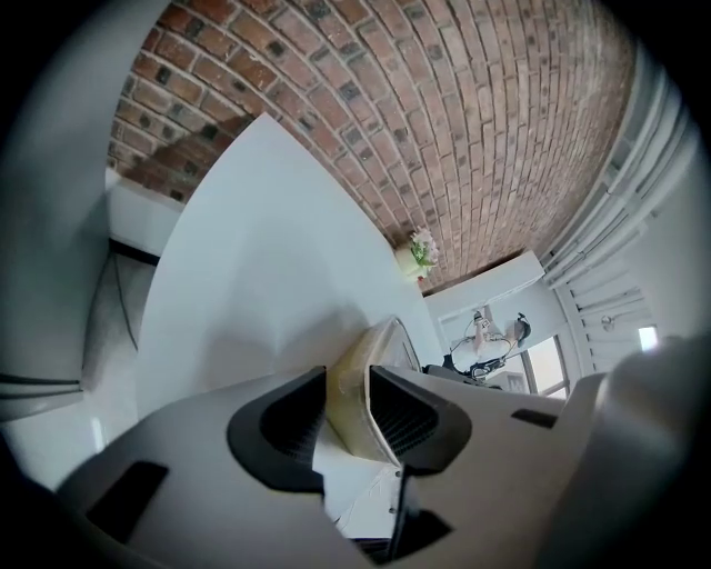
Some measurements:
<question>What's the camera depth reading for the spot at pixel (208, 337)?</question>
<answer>0.073 m</answer>
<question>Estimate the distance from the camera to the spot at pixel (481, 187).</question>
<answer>0.524 m</answer>
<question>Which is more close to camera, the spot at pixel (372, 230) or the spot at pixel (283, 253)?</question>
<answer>the spot at pixel (283, 253)</answer>
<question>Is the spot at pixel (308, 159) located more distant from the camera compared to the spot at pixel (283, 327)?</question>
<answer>yep</answer>
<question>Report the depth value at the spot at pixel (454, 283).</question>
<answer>1.427 m</answer>
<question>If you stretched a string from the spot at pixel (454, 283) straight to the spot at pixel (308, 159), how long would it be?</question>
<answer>1.548 m</answer>
